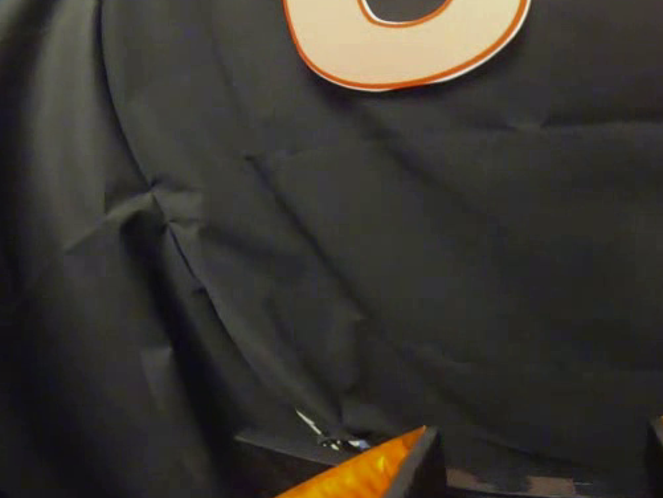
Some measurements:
Q: In this picture, how far from the camera is pixel (572, 133)?
A: 563 mm
B: 353 mm
A: B
Q: In this picture, how far from the camera is pixel (391, 225)?
A: 551 mm
B: 308 mm
C: 985 mm
A: A
Q: In this picture, how far from the camera is pixel (192, 310)?
A: 4634 mm
B: 2427 mm
C: 666 mm
D: 1271 mm
A: C
Q: In this picture, how far from the camera is pixel (348, 420)?
A: 243 mm
B: 442 mm
C: 804 mm
A: C
Q: In this picture, how far from the camera is pixel (373, 70)?
A: 440 mm
B: 208 mm
A: A
Q: In this picture, how far from the camera is pixel (301, 76)?
A: 229 mm
B: 340 mm
C: 505 mm
A: C
Q: Is pixel (490, 375) less than 1000 mm from the camera?
A: No
B: Yes
A: B
Q: Between pixel (391, 225) and pixel (572, 133), how far is it?
A: 264 mm
B: 66 mm
C: 132 mm
D: 33 mm
A: A
